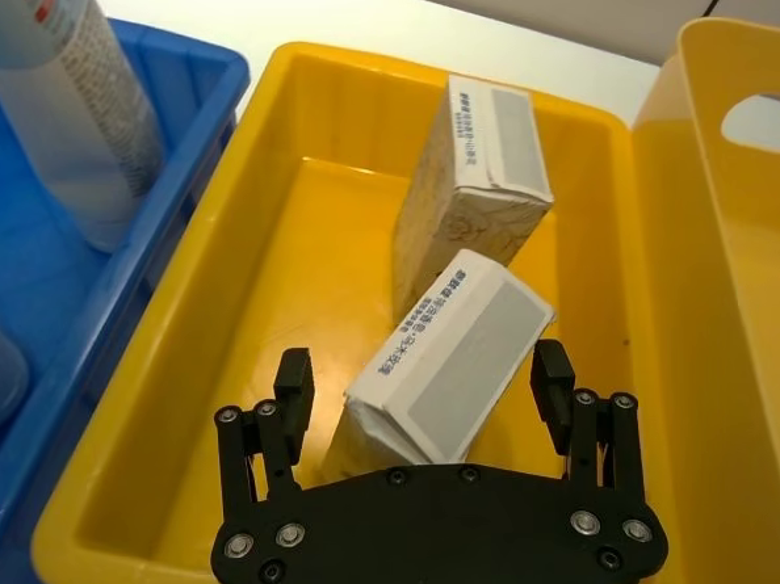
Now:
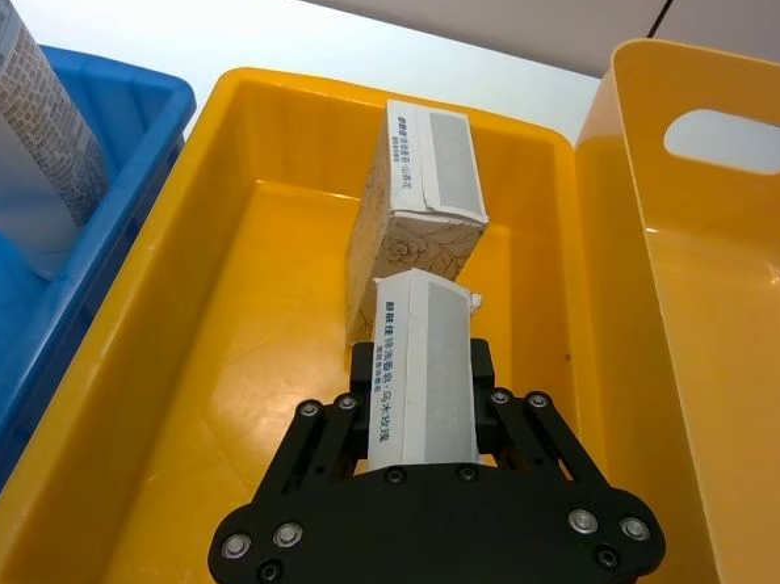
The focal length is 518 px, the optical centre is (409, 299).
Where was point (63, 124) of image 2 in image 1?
[126, 93]
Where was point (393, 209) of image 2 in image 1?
[458, 185]
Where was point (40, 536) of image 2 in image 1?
[108, 498]
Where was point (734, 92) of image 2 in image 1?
out of view
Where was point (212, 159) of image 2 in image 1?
[266, 133]
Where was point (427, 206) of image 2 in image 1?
[492, 183]
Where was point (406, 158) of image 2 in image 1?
[470, 134]
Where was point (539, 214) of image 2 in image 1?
[591, 198]
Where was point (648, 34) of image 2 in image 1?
[703, 16]
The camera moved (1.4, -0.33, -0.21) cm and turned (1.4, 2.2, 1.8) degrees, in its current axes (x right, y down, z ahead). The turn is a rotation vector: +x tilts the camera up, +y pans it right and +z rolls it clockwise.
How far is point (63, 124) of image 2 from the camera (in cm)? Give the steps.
Match in image 1: (126, 93)
Lens distortion: small
Without the rotation = (126, 93) rotated by (-1.4, -2.2, -1.8) degrees = (96, 113)
Shift in x = 96 - 63 = 33 px
Pixels from centre = 96 - 409 = -313 px
Depth = (focal length * move right - pixels from centre * move ahead) / shift = (518 * 1.4 - (-313) * (-0.21)) / 33 = (725.2 - 65.73) / 33 = 659.47 / 33 = 20.0 cm
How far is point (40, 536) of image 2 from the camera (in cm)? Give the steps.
Match in image 1: (108, 498)
Lens distortion: small
Without the rotation = (108, 498) rotated by (-1.4, -2.2, -1.8) degrees = (84, 528)
Shift in x = 84 - 40 = 44 px
Pixels from centre = 84 - 409 = -325 px
Depth = (focal length * move right - pixels from centre * move ahead) / shift = (518 * 1.4 - (-325) * (-0.21)) / 44 = (725.2 - 68.25) / 44 = 656.95 / 44 = 14.9 cm
